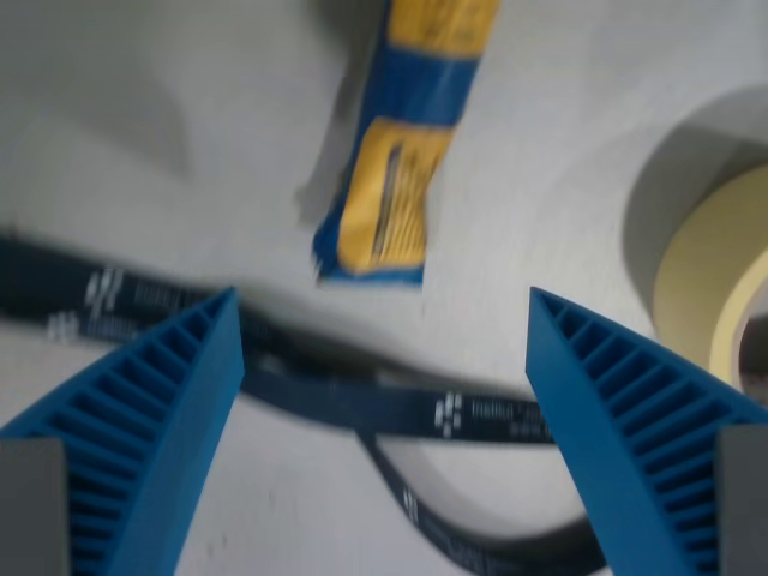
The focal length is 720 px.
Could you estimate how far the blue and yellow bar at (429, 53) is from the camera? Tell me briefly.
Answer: It's about 20.9 cm away.
